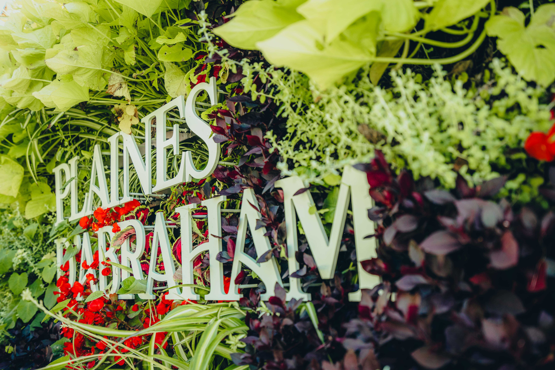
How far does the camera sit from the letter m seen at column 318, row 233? 23.2 inches
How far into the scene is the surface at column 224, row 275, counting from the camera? 29.5 inches
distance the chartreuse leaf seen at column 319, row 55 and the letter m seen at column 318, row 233 11.2 inches
